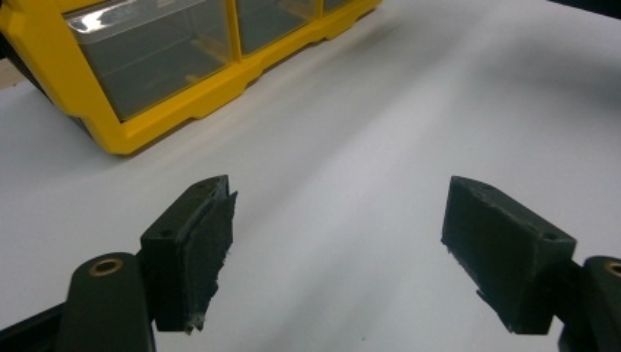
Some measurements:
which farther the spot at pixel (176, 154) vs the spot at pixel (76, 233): The spot at pixel (176, 154)
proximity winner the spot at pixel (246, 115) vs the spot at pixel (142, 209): The spot at pixel (142, 209)
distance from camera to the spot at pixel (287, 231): 8.7 inches
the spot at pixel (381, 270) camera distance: 8.1 inches
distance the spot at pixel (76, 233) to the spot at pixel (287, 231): 5.5 inches
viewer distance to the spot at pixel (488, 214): 3.2 inches
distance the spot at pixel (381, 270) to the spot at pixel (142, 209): 6.7 inches
